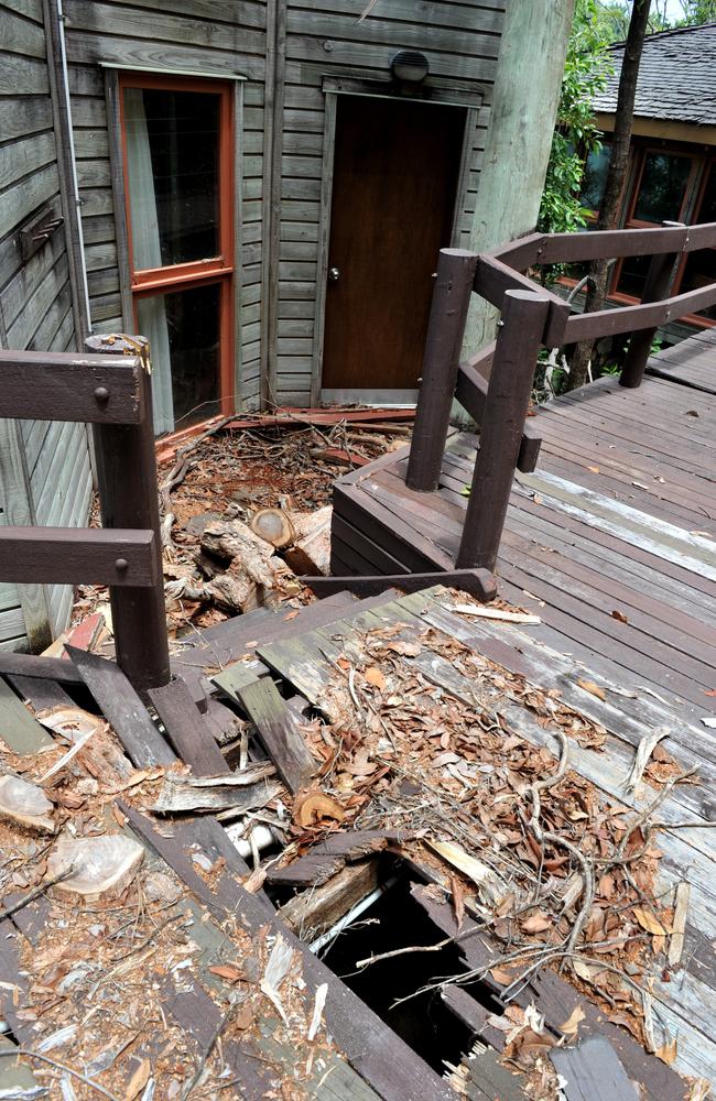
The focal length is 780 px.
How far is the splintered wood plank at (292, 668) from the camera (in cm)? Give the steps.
Edges: (266, 643), (326, 695)
Physical size ≈ 29.9 cm
Size in pixels = √((326 - 266)² + (695 - 643)²) = 79 px
Distance = focal length × physical size / size in pixels = 780 × 29.9 / 79 = 295.2 cm
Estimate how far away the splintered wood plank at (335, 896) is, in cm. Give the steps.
Edges: (286, 927), (378, 861)
Physical size ≈ 31.3 cm
Size in pixels = √((378 - 286)² + (927 - 861)²) = 113 px
Distance = focal length × physical size / size in pixels = 780 × 31.3 / 113 = 216.1 cm
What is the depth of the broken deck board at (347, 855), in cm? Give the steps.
Edges: (268, 880), (409, 832)
Physical size ≈ 42.1 cm
Size in pixels = √((409 - 268)² + (880 - 832)²) = 149 px
Distance = focal length × physical size / size in pixels = 780 × 42.1 / 149 = 220.4 cm
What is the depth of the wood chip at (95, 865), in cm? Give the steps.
Edges: (47, 862), (142, 861)
Physical size ≈ 24.4 cm
Size in pixels = √((142 - 47)² + (862 - 861)²) = 95 px
Distance = focal length × physical size / size in pixels = 780 × 24.4 / 95 = 200.3 cm
